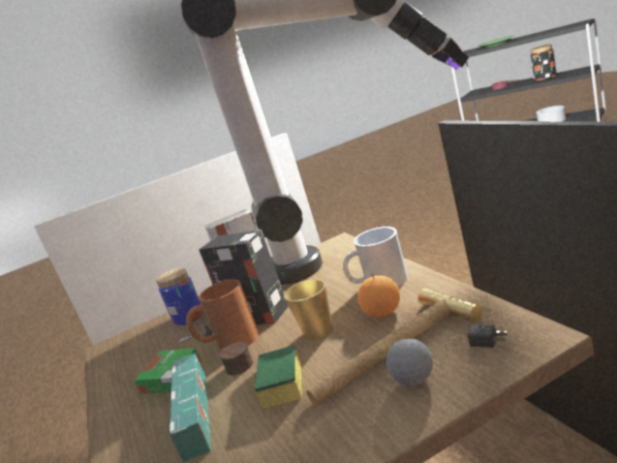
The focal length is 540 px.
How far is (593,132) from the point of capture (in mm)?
963

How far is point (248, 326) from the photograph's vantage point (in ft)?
3.034

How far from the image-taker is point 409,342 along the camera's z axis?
0.685 metres

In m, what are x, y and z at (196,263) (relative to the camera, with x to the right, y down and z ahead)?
(-0.296, 0.086, 1.416)

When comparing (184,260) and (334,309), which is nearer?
(334,309)

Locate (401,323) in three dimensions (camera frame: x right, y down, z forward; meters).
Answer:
(0.148, 0.146, 0.848)

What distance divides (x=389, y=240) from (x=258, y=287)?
247 millimetres

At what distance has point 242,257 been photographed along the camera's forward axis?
93.8 centimetres

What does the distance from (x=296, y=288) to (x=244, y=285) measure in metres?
0.112

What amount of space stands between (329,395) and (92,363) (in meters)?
0.557

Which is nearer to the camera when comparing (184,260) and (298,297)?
(298,297)

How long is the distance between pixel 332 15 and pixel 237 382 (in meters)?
0.723

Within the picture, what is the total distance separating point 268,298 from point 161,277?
0.834 feet

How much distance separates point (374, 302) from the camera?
851 mm

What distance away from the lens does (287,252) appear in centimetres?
112.2

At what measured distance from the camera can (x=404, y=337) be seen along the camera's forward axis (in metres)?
0.775

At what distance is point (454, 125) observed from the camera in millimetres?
1314

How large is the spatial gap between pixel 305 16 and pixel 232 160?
1.528 feet

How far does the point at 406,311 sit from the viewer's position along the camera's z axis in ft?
2.877

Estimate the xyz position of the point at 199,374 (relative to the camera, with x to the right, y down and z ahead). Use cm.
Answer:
(-16.7, 21.8, 81.8)
